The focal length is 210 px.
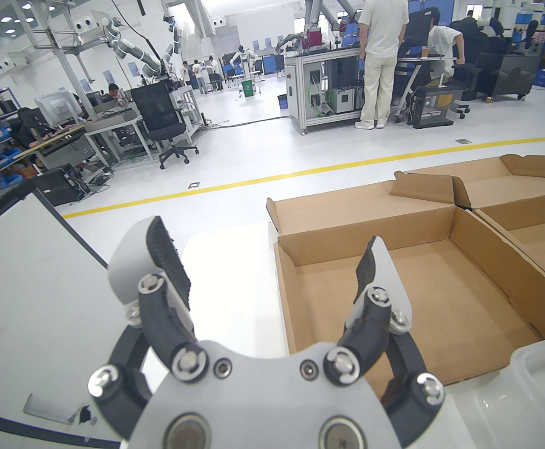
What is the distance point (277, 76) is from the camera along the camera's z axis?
5.87 m

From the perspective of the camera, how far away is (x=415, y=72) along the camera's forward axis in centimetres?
240.2

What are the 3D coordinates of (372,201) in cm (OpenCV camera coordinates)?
(23.6, -5.7, 43.9)

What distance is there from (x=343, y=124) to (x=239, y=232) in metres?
3.18

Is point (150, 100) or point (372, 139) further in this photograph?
point (150, 100)

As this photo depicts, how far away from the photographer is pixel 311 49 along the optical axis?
2515mm

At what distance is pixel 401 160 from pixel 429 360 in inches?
88.28

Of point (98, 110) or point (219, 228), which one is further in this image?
point (98, 110)

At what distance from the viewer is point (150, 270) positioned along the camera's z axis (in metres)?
0.09

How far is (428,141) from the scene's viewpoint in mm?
2173

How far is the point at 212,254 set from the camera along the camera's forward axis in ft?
1.44

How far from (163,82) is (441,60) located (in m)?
3.51

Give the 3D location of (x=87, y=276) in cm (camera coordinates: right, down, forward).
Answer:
(-45.8, 12.6, 50.3)

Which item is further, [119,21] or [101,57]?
[101,57]

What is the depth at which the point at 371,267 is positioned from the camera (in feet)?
0.33

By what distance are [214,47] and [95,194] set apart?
5.39m

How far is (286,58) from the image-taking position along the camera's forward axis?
9.179 ft
